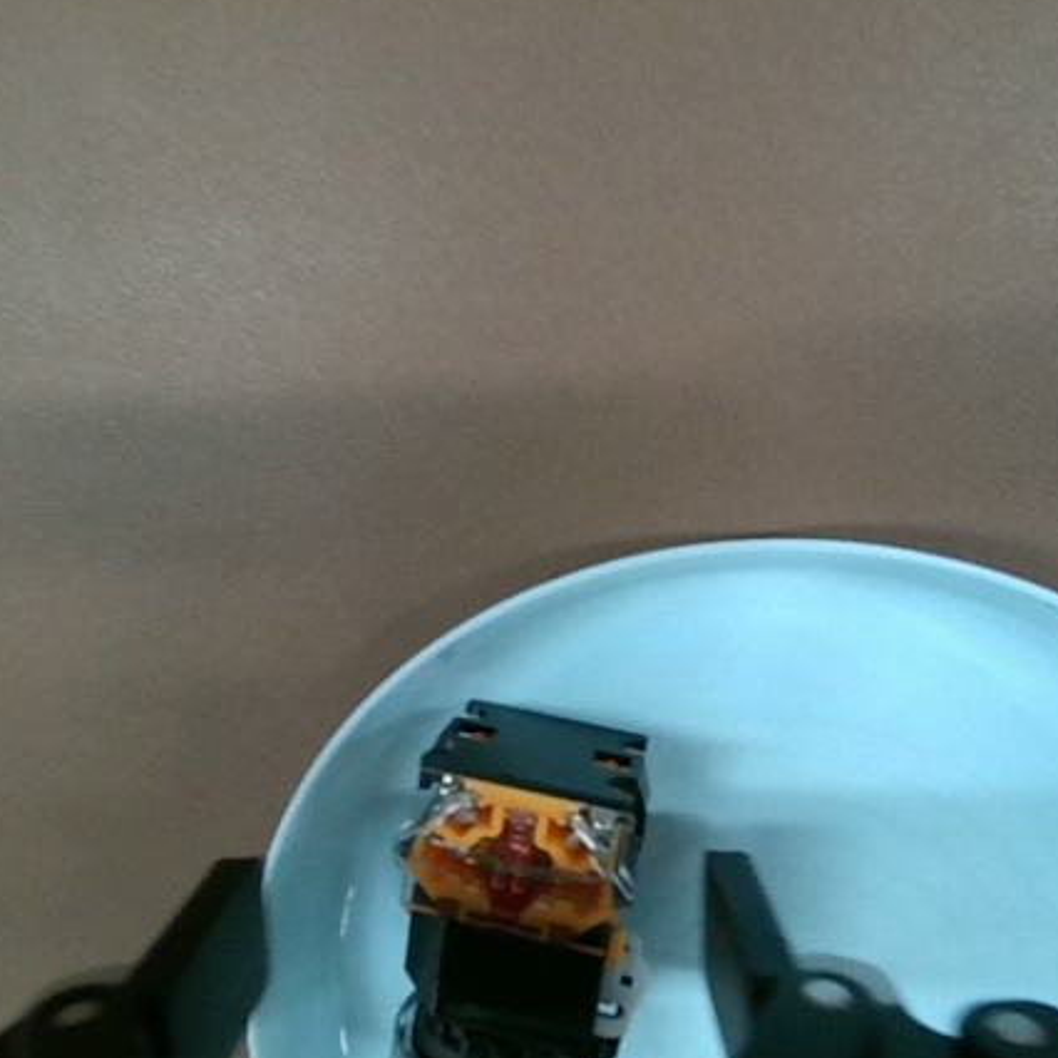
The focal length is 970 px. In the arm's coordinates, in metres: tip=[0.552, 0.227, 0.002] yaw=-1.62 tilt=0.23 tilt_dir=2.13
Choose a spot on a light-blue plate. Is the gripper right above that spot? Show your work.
Light-blue plate: at (984, 743)
Going straight down, the gripper lands at: (486, 893)
Gap right in the picture ≈ 0.080 m
Gap up in the picture ≈ 0.028 m
Picture right, in the arm's axes = (cos(yaw), sin(yaw)) = (cos(-1.62), sin(-1.62)) = (-0.049, -0.999)
Picture up, in the arm's axes = (-sin(yaw), cos(yaw)) = (0.999, -0.049)
Move = gap right × picture right + gap up × picture up = 0.080 × (-0.049, -0.999) + 0.028 × (0.999, -0.049) = (0.024, -0.081) m
New position = tip + move = (0.552, 0.227) + (0.024, -0.081) = (0.576, 0.146) m
Distance to move = √(0.024² + (-0.081)²) = 0.084 m
Lined up (within 0.02 m)? 0.084 ≥ 0.02, so no
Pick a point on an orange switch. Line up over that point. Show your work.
Orange switch: at (520, 890)
Going straight down, the gripper lands at: (486, 893)
Gap right in the picture ≈ 0.010 m
Gap up in the picture ≈ 0.014 m
Picture right, in the arm's axes = (cos(yaw), sin(yaw)) = (cos(-1.62), sin(-1.62)) = (-0.049, -0.999)
Picture up, in the arm's axes = (-sin(yaw), cos(yaw)) = (0.999, -0.049)
Move = gap right × picture right + gap up × picture up = 0.010 × (-0.049, -0.999) + 0.014 × (0.999, -0.049) = (0.013, -0.011) m
New position = tip + move = (0.552, 0.227) + (0.013, -0.011) = (0.565, 0.216) m
Distance to move = √(0.013² + (-0.011)²) = 0.017 m
Lined up to begin with (within 0.02 m)? 0.017 < 0.02, so yes
